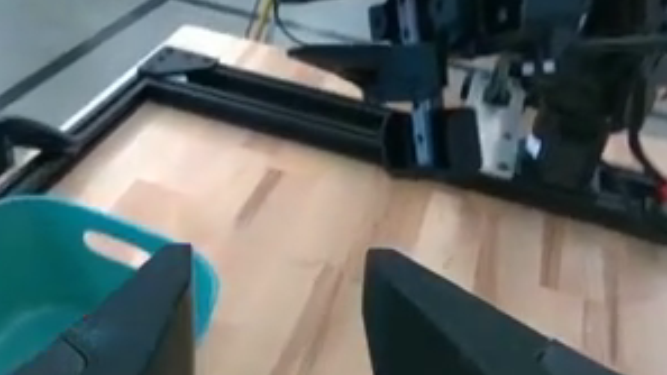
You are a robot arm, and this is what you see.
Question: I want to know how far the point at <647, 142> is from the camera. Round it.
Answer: Roughly 74 centimeters.

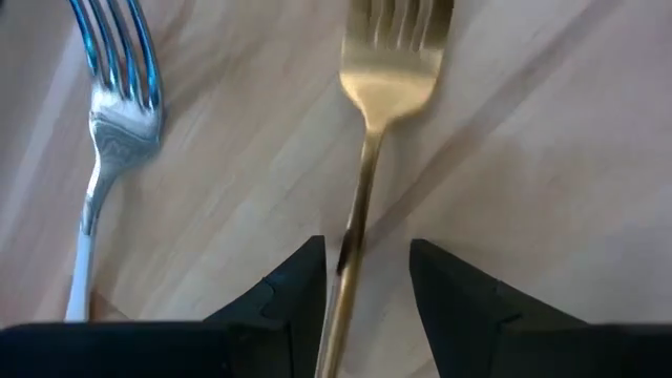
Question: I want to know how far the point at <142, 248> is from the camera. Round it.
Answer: Roughly 13 centimeters.

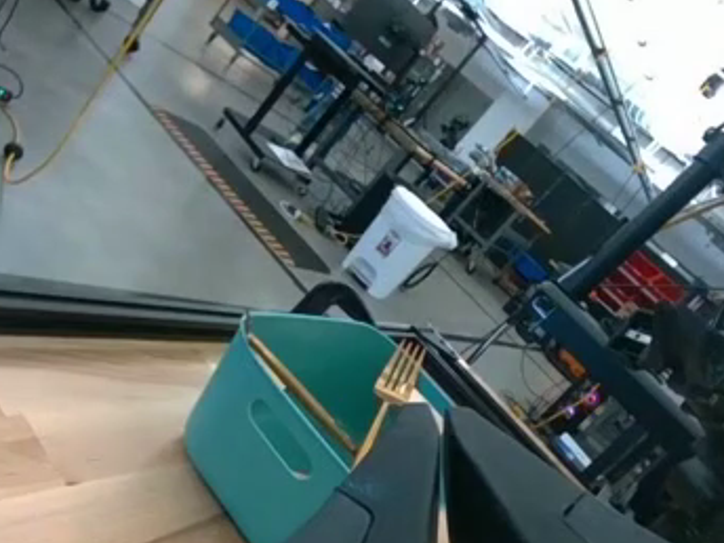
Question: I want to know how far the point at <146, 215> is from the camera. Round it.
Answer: Roughly 311 centimeters.

